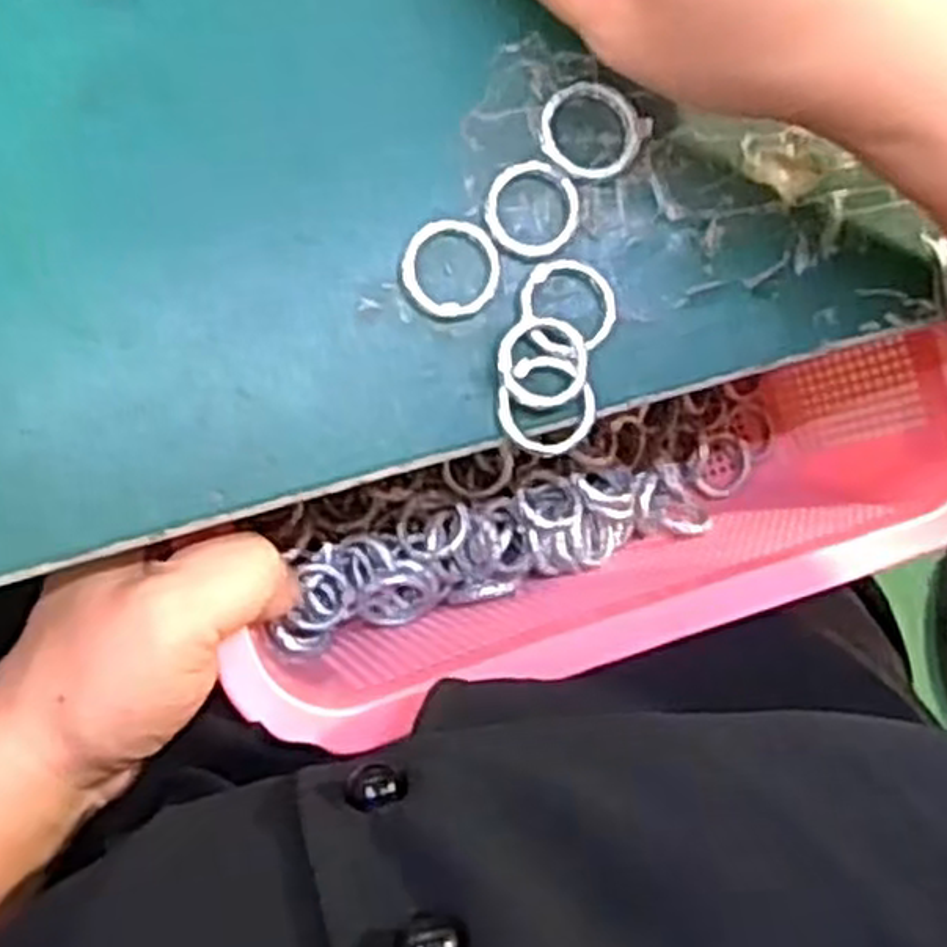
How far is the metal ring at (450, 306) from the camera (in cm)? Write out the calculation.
Edges: (450, 218), (450, 322)
True size ≈ 2.6 cm
Size in pixels = 322 - 218 = 104 px
Focal length ≈ 1090 px
Depth = focal length × true size / size in pixels = 1090 × 2.6 / 104 = 27.2 cm
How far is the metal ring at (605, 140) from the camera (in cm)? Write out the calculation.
Edges: (535, 132), (652, 132)
True size ≈ 3.0 cm
Size in pixels = 652 - 535 = 117 px
Depth = focal length × true size / size in pixels = 1090 × 3.0 / 117 = 27.9 cm
